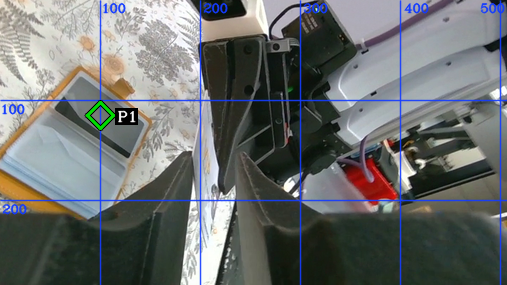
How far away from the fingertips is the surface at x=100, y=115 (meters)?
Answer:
~0.201 m.
